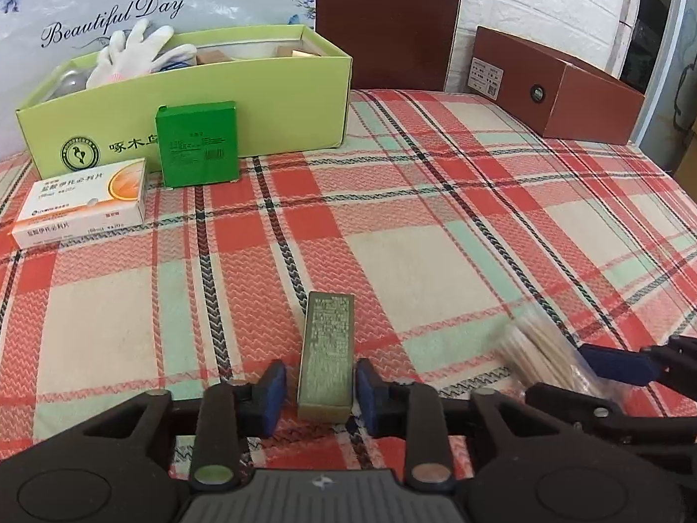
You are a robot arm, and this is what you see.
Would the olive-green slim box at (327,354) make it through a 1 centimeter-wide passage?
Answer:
No
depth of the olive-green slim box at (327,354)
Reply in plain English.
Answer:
It's 15.2 centimeters away.
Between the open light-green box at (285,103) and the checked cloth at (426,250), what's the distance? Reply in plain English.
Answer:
Roughly 15.9 centimeters.
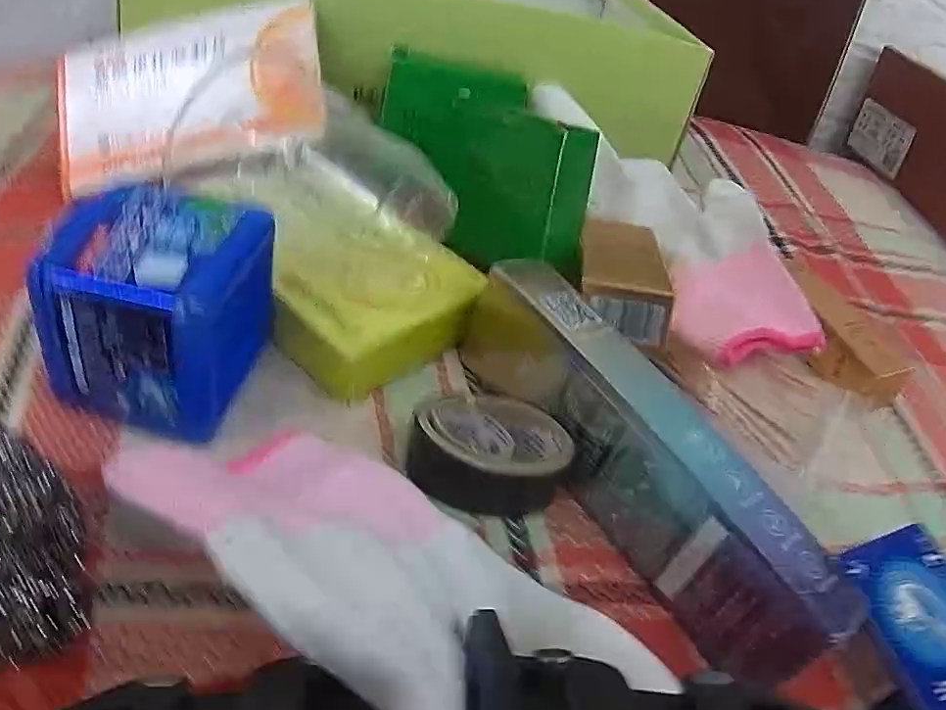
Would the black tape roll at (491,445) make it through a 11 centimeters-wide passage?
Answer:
Yes
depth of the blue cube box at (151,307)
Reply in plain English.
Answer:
It's 16.3 centimeters away.
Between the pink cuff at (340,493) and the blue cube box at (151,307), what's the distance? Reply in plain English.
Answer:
Roughly 6.4 centimeters.
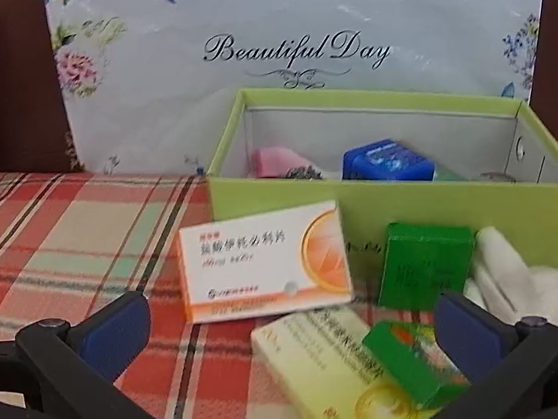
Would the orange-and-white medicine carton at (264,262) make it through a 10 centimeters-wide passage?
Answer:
Yes
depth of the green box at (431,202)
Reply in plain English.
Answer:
It's 32.3 centimeters away.
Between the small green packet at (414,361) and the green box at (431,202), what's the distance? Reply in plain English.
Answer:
Roughly 11.6 centimeters.
